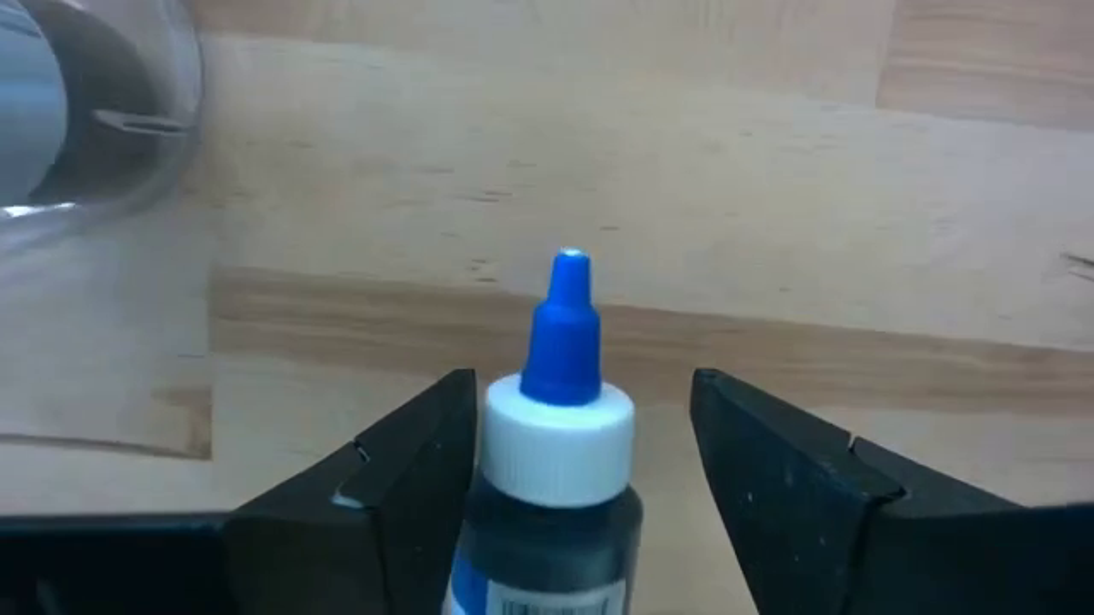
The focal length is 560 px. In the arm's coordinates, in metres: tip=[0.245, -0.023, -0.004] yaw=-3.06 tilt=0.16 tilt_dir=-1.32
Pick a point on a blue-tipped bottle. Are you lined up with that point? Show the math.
Blue-tipped bottle: at (561, 385)
Going straight down, the gripper lands at: (598, 400)
Offset right in the image ≈ -0.007 m
Offset up in the image ≈ 0.009 m
Image right, in the arm's axes = (cos(yaw), sin(yaw)) = (cos(-3.06), sin(-3.06)) = (-0.997, -0.082)
Image up, in the arm's axes = (-sin(yaw), cos(yaw)) = (0.082, -0.997)
Move = offset right × image right + offset up × image up = -0.007 × (-0.997, -0.082) + 0.009 × (0.082, -0.997) = (0.008, -0.008) m
Target = tip + move = (0.245, -0.023) + (0.008, -0.008) = (0.253, -0.031) m
Distance to move = √(0.008² + (-0.008)²) = 0.011 m
Lined up (within 0.02 m)? 0.011 < 0.02, so yes
